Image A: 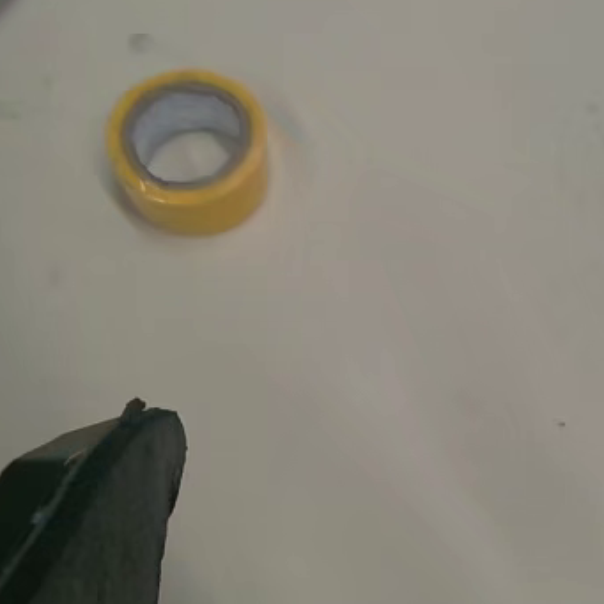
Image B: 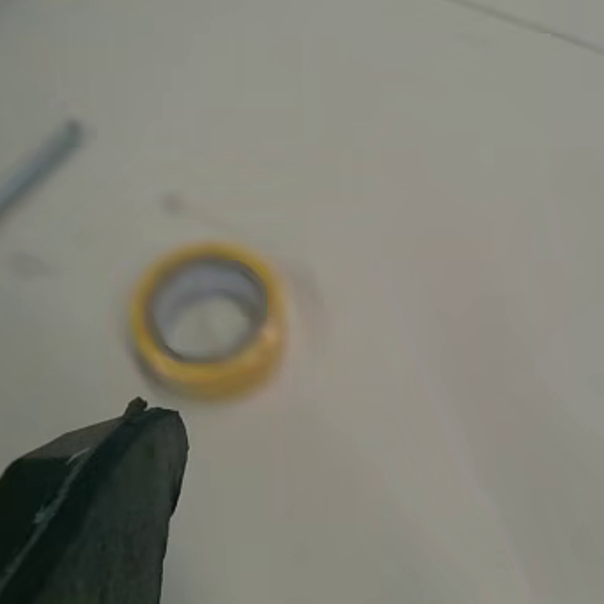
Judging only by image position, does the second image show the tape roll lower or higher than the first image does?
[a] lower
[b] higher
a
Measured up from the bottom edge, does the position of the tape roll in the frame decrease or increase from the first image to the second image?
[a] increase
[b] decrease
b
